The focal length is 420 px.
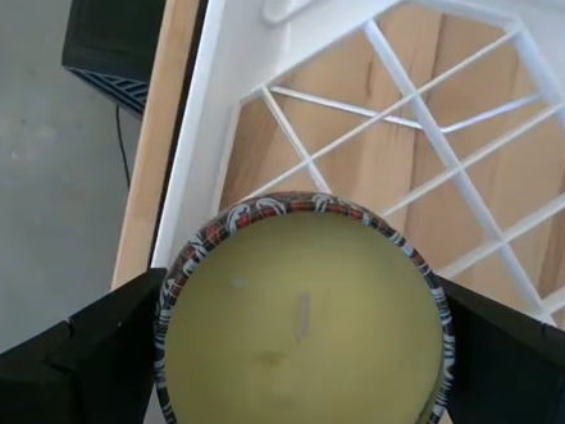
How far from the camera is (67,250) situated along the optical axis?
41.07 inches

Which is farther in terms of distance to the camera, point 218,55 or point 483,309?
point 218,55

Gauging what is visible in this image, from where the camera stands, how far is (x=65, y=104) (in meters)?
1.029

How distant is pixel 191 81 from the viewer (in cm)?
23.4

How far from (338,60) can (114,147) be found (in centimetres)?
91.4

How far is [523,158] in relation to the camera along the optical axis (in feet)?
0.901

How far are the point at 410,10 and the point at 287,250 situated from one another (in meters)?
0.236

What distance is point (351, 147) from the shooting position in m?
0.263

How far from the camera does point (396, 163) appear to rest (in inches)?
10.50

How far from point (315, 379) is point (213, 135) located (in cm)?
19.0

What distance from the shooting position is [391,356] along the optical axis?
88mm

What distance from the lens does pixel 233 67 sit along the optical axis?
252 millimetres

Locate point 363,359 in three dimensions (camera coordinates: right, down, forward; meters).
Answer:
(0.017, 0.031, 0.088)

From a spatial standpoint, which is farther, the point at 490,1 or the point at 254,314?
the point at 490,1

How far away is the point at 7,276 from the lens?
3.396 ft

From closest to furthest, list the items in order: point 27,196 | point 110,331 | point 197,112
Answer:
point 110,331 → point 197,112 → point 27,196

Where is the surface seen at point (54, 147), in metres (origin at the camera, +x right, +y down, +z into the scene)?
(-0.591, -0.166, 1.031)

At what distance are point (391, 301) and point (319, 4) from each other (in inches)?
8.83

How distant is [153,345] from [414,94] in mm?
234

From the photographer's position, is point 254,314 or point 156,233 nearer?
point 254,314

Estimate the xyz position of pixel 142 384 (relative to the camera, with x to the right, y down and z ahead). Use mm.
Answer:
(-29, 36, 83)

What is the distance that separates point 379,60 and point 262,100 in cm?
7.7

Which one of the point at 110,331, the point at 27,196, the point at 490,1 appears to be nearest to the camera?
the point at 110,331
